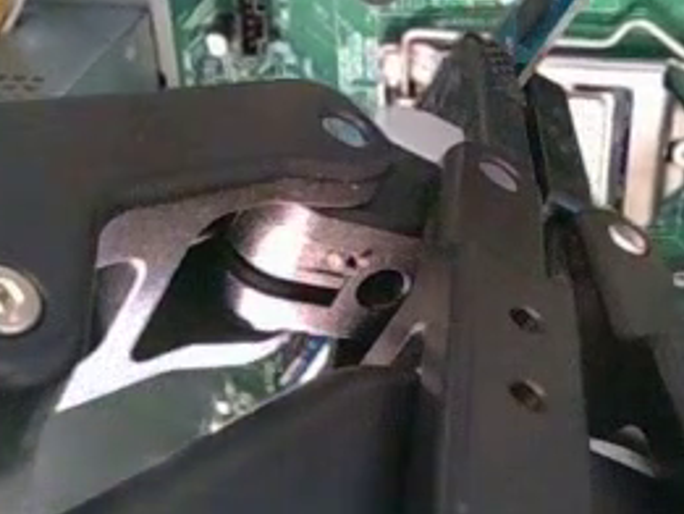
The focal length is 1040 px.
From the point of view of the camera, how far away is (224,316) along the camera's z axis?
115mm

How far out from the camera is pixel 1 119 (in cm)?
9.3

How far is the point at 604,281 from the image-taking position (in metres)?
0.12

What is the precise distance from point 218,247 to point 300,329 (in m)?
0.01

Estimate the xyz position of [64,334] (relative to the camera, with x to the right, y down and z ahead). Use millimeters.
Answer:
(-20, 5, 77)

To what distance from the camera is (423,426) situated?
0.278ft

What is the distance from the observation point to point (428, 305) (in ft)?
0.33

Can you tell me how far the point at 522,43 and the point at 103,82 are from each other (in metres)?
0.11

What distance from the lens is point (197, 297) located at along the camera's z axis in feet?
0.38

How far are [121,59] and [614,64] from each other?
11.3 centimetres

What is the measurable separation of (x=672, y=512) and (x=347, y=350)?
0.04 meters

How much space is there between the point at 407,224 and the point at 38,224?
0.05 metres

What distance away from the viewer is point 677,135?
0.763ft

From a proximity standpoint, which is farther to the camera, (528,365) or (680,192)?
(680,192)

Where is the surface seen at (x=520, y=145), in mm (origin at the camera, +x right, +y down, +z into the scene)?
(24, -15, 136)

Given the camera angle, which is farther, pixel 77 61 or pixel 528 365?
pixel 77 61

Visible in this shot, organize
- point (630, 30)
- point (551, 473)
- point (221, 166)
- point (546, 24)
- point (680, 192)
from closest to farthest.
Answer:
1. point (551, 473)
2. point (221, 166)
3. point (546, 24)
4. point (630, 30)
5. point (680, 192)

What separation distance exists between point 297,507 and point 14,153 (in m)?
0.04

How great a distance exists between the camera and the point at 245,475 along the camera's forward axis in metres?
0.08

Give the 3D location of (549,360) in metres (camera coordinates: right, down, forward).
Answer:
(0.019, 0.009, 0.093)

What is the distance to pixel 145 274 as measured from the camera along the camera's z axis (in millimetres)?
102

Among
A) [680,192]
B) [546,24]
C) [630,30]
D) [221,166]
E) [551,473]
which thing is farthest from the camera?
[680,192]

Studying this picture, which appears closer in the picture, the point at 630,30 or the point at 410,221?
the point at 410,221
